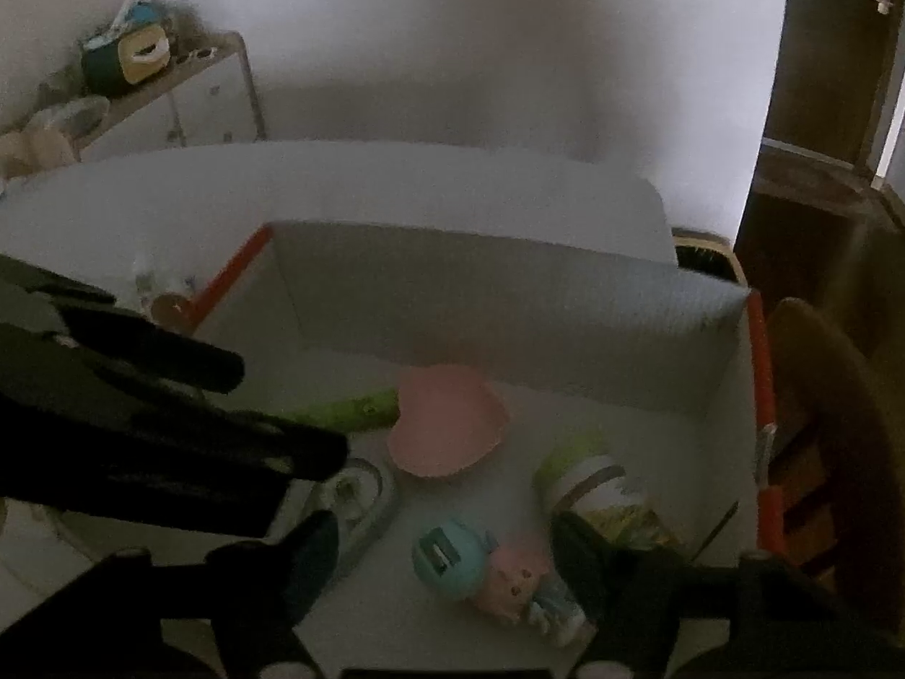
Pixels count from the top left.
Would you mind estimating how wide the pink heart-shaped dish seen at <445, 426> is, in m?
roughly 0.062 m
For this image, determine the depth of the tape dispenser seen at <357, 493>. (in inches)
The depth is 11.1 in.
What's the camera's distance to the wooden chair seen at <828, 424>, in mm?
Estimated at 311 mm.
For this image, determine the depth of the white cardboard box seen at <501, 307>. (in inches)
Roughly 11.5 in from the viewpoint.
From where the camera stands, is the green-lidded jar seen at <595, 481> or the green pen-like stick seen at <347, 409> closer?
Should be the green-lidded jar.
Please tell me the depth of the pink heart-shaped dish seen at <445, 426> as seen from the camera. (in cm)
About 29.6 cm.
